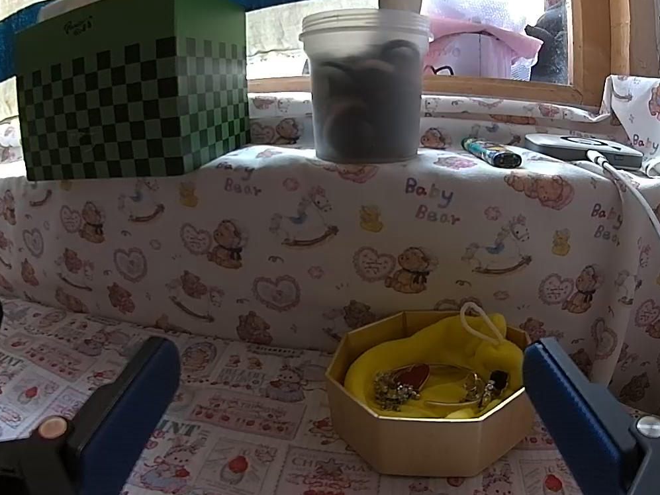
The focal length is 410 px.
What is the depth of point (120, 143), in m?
0.249
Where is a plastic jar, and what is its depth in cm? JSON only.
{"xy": [364, 55], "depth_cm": 25.4}
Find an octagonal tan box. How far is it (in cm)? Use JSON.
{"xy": [397, 447], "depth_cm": 17.8}
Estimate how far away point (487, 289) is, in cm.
27.3
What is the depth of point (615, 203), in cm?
24.1
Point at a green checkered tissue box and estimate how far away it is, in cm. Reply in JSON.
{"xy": [132, 82], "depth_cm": 23.3}
